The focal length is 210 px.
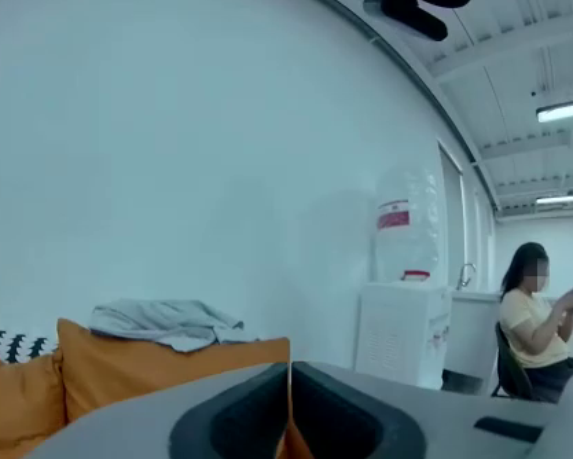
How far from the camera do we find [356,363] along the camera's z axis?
0.724 metres

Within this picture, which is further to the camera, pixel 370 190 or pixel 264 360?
pixel 370 190

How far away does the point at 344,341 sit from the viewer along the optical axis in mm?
744

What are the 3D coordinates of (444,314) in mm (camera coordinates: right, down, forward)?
(596, 297, 621)

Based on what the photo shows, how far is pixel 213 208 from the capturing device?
0.585 metres

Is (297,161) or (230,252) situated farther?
(297,161)

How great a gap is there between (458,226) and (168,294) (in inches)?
126.90

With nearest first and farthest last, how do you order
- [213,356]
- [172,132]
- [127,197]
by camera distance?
[213,356]
[127,197]
[172,132]

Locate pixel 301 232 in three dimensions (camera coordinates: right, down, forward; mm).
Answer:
(53, 11, 725)

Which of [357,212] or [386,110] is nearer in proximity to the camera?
[357,212]

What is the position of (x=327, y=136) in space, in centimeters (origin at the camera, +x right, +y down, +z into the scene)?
(17.8, -41.1, 88.6)

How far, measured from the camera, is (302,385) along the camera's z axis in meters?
0.085

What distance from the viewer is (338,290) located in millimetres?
768

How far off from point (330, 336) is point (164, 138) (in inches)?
34.25

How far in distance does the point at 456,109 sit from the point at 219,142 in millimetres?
2818

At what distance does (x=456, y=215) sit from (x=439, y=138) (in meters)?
1.040

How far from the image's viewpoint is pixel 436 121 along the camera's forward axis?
1.918m

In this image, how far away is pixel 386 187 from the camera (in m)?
0.813

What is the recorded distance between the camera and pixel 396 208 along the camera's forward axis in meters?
0.748

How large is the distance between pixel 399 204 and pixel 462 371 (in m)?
1.415

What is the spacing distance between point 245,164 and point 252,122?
0.557 ft

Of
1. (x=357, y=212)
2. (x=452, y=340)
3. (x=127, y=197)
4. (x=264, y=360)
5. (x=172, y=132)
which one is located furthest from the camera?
(x=452, y=340)

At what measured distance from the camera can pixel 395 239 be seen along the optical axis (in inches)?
29.14
